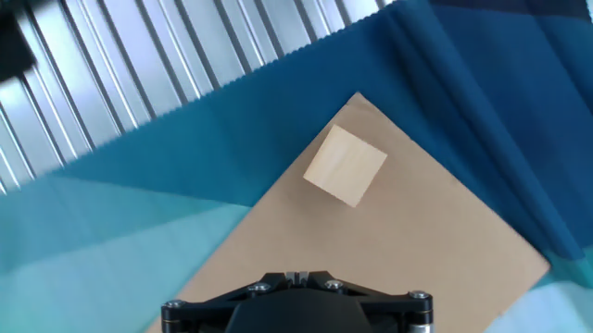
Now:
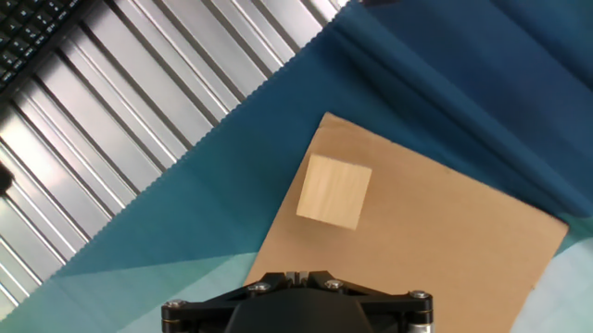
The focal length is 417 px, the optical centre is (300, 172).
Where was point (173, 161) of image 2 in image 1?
[197, 96]
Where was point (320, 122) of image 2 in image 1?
[348, 100]
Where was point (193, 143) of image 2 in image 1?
[221, 84]
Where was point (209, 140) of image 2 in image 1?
[238, 85]
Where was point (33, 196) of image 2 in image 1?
[51, 89]
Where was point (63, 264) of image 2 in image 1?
[60, 164]
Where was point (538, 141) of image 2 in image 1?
[546, 177]
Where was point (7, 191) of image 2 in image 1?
[25, 75]
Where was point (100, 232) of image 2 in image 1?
[105, 144]
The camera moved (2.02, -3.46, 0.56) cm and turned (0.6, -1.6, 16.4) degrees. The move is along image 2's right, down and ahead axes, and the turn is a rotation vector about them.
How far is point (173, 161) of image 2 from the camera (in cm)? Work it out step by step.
Match in image 1: (197, 96)
Lens distortion: small
Without the rotation = (197, 96) rotated by (-0.6, 1.6, -16.4) degrees = (193, 131)
Parallax in y = 131 - 161 = -30 px
Pixels from centre = 131 - 172 = -41 px
Depth = (focal length * move down - pixels from centre * move ahead) / parallax = (417 * (-3.46) - (-41) * 0.56) / (-30) = (-1442.82 - (-22.96)) / (-30) = -1419.86 / (-30) = 47.3 cm
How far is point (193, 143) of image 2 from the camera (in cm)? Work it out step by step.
Match in image 1: (221, 84)
Lens distortion: small
Without the rotation = (221, 84) rotated by (-0.6, 1.6, -16.4) degrees = (212, 113)
Parallax in y = 113 - 143 = -30 px
Pixels from centre = 113 - 172 = -59 px
Depth = (focal length * move down - pixels from centre * move ahead) / parallax = (417 * (-3.46) - (-59) * 0.56) / (-30) = (-1442.82 - (-33.04)) / (-30) = -1409.78 / (-30) = 47.0 cm
